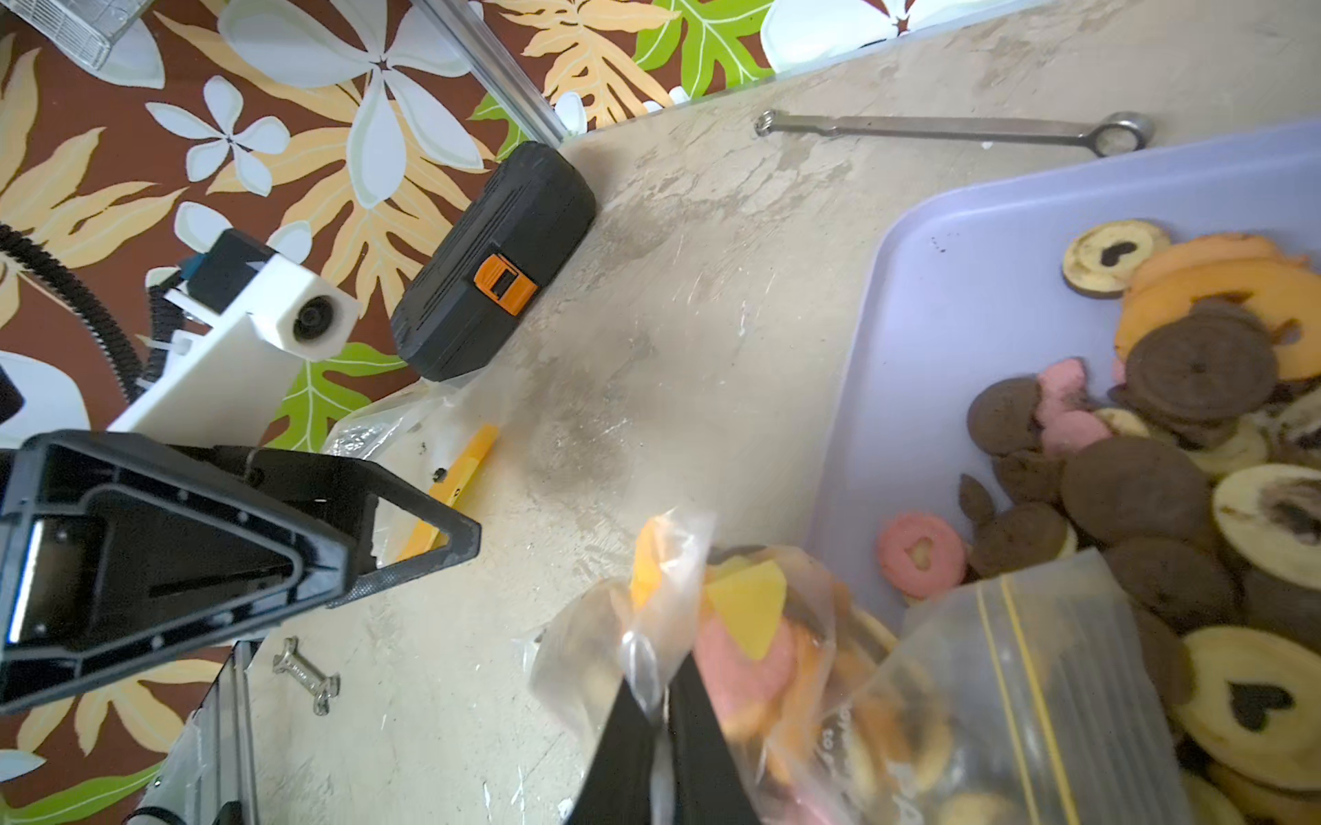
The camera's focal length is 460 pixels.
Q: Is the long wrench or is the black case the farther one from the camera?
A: black case
